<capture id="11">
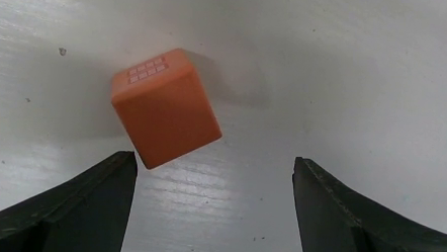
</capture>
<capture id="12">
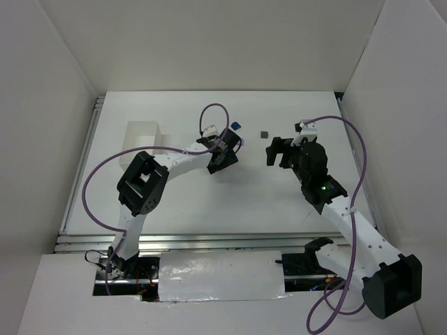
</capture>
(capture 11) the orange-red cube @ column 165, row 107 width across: 2.9 centimeters
